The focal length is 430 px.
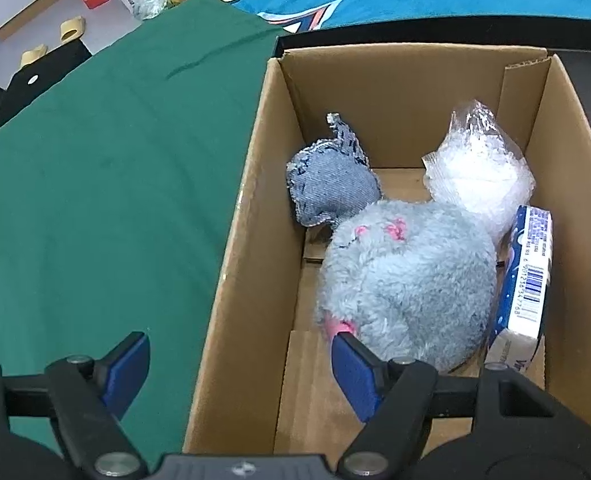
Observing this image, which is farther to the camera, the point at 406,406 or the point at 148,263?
the point at 148,263

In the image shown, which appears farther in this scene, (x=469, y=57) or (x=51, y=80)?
(x=51, y=80)

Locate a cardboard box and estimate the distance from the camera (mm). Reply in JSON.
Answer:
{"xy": [241, 223], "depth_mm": 163}

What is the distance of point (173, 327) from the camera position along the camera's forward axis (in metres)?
0.27

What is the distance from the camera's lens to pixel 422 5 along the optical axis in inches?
14.57

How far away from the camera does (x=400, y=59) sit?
0.20m

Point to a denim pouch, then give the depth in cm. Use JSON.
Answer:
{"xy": [330, 186], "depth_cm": 22.0}

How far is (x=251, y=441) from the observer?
17.0 centimetres

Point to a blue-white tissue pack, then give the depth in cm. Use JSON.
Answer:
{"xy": [526, 280], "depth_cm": 15.7}

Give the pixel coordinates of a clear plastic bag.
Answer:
(478, 166)

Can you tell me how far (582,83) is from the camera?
26.9 centimetres

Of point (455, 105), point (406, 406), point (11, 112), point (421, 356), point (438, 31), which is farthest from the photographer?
point (11, 112)

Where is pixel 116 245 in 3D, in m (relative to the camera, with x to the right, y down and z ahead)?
(-0.141, 0.005, 0.315)

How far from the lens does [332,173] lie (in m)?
0.22

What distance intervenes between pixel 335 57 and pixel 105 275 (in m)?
0.23

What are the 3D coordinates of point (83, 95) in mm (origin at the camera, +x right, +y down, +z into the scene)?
(-249, -175, 441)

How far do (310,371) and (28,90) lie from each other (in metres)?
1.14

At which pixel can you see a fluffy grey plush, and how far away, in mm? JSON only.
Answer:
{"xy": [412, 280], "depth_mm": 158}

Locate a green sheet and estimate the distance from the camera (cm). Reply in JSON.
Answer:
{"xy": [47, 177], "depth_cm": 38.6}

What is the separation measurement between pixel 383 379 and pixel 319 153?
0.14 metres

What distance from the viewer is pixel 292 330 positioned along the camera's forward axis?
0.753ft

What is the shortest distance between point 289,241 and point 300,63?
9.3 cm

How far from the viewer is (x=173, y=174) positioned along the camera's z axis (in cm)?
33.7
